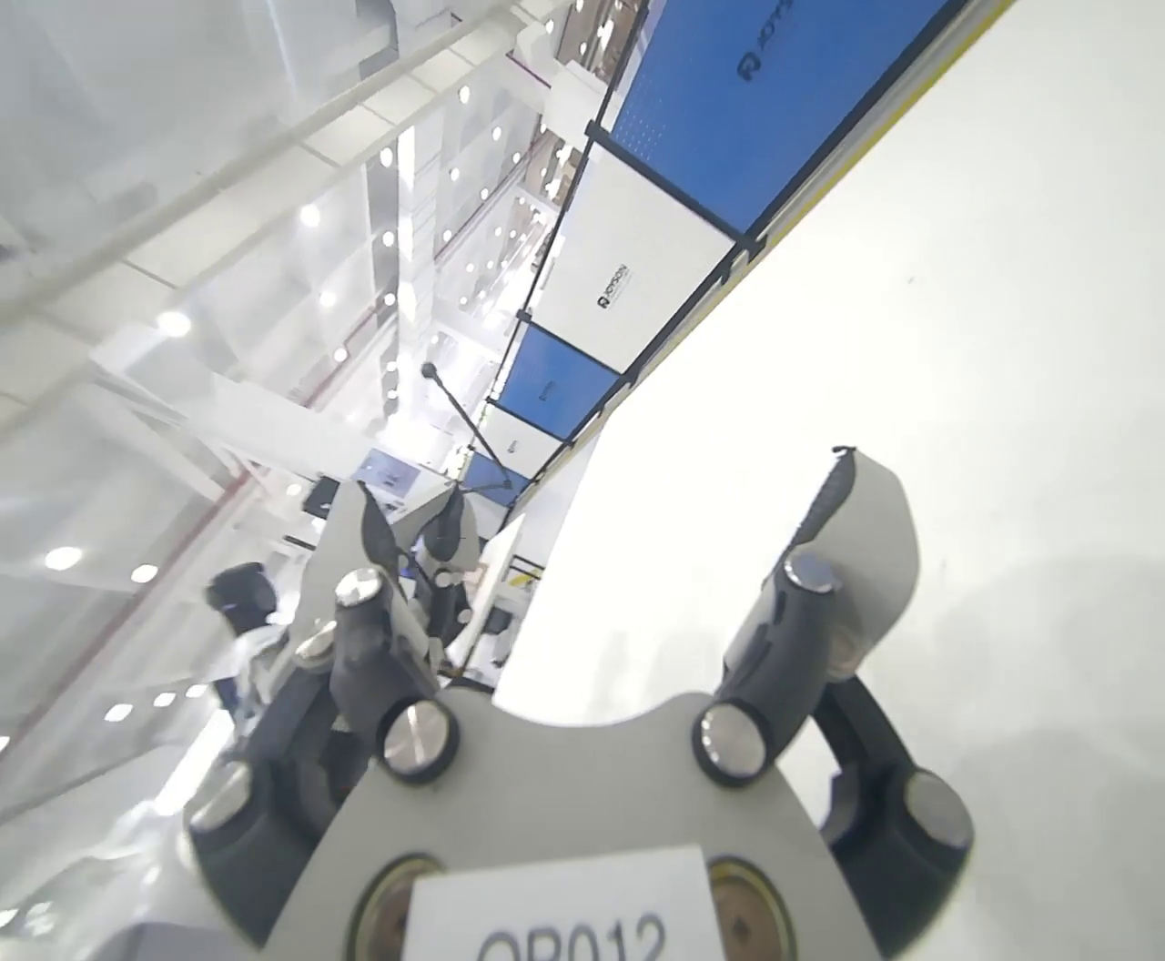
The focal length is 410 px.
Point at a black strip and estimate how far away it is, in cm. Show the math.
Pixel: (596, 131)
Endpoints: (587, 127), (752, 245)
Size in pixels = √((752 − 587)² + (245 − 127)²) = 203 px
True size ≈ 106.1 cm
Depth = focal length × true size ÷ size in pixels = 410 × 106.1 ÷ 203 = 214.3 cm
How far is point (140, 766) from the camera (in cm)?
552.6
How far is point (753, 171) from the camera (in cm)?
201.6
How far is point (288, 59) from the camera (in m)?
4.868
